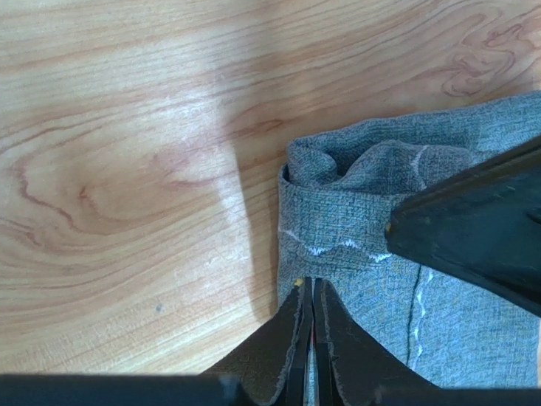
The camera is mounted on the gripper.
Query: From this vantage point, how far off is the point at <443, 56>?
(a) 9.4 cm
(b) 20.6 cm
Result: b
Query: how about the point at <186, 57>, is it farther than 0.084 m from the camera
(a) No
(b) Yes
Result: b
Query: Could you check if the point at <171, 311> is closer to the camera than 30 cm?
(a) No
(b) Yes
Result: b
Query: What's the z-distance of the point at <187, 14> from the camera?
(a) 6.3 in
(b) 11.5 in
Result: a
